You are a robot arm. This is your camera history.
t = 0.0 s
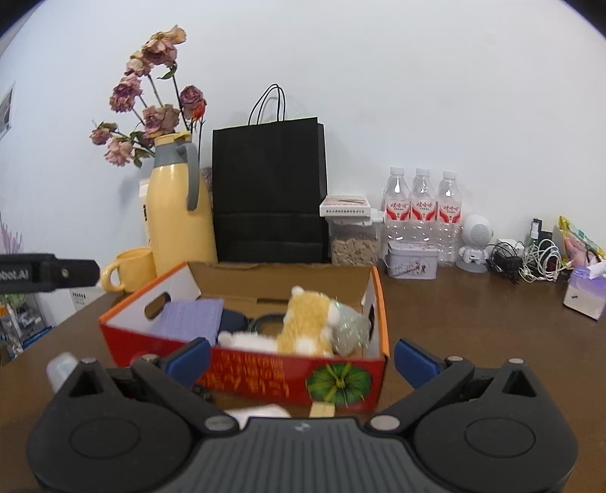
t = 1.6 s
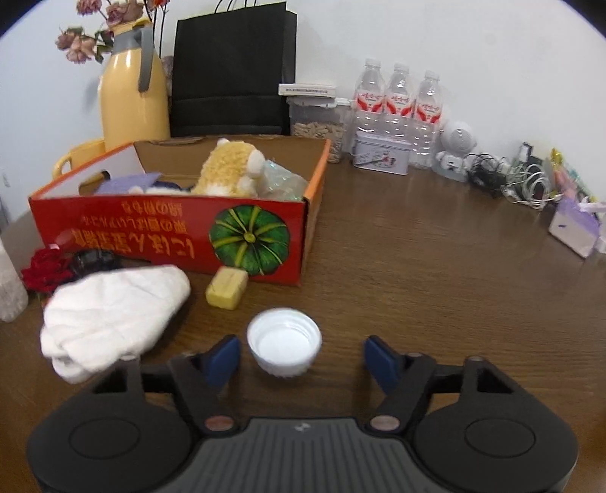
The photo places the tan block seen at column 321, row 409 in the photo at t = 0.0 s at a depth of 242 mm.
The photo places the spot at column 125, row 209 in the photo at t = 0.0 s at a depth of 813 mm.
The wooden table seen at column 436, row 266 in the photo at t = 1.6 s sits 257 mm from the camera.
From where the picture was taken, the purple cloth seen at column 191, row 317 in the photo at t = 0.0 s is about 365 mm away.
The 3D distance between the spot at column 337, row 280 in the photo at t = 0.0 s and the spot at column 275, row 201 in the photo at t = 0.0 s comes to 248 mm.
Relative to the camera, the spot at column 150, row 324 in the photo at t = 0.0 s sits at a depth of 365 mm.
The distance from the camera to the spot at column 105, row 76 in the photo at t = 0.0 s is 652 mm.
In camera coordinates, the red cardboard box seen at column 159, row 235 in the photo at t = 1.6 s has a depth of 202 mm.
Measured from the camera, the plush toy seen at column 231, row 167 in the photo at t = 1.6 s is 212 mm away.
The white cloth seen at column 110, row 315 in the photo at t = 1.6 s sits 144 mm from the camera.
